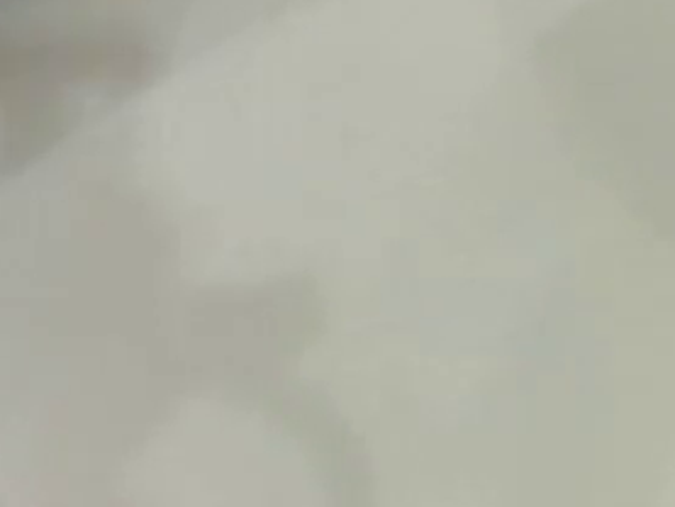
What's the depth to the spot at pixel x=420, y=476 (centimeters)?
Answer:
Depth: 39.1cm.
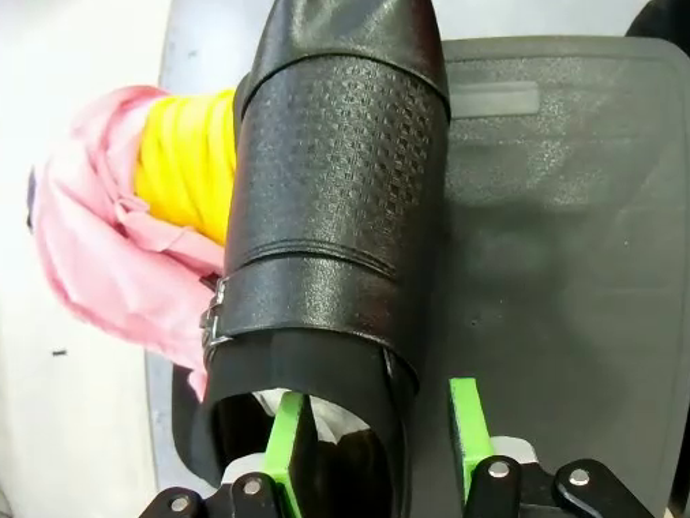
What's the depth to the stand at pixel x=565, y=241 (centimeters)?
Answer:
Depth: 19.5cm.
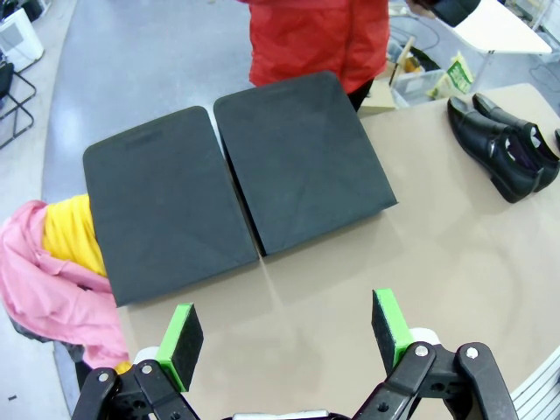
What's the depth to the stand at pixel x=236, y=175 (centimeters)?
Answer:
Depth: 45.2cm.
